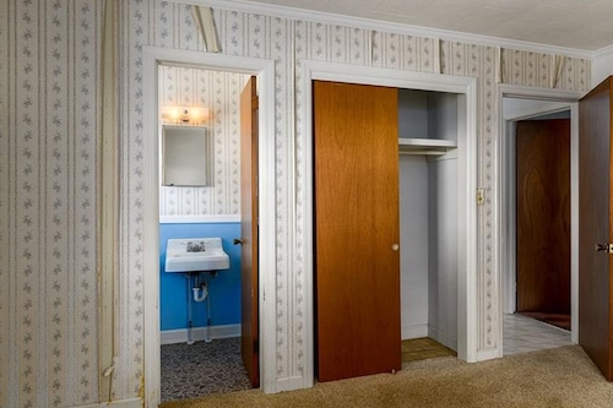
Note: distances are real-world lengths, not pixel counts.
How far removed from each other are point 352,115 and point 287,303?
1311 millimetres

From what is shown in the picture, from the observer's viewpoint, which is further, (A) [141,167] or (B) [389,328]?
(B) [389,328]

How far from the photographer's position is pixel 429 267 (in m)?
4.02

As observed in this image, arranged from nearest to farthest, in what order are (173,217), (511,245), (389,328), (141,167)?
(141,167) < (389,328) < (173,217) < (511,245)

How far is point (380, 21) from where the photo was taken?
3141 mm

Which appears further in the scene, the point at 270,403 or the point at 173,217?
the point at 173,217

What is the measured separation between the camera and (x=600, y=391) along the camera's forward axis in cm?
282

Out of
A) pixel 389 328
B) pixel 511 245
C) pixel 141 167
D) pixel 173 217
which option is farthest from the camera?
pixel 511 245

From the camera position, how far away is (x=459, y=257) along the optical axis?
138 inches

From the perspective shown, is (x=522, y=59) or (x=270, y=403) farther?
(x=522, y=59)

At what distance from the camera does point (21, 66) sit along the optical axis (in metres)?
2.56

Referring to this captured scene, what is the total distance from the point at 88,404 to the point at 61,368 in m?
0.25

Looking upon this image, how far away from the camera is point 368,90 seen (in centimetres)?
315

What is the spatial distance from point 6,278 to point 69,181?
0.59 m

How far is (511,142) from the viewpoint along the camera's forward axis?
5068mm

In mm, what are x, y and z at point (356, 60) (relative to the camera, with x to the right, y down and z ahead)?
(339, -973, 3130)

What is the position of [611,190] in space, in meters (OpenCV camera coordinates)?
(2.02, -0.09, 2.95)

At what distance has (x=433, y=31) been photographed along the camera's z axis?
3283 mm

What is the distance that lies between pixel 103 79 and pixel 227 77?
5.43ft

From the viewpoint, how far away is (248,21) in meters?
2.91

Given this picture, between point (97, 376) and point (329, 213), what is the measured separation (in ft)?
5.37

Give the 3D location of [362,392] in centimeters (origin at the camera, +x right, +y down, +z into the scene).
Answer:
(35, 118, 290)

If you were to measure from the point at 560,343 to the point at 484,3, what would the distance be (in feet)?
9.32
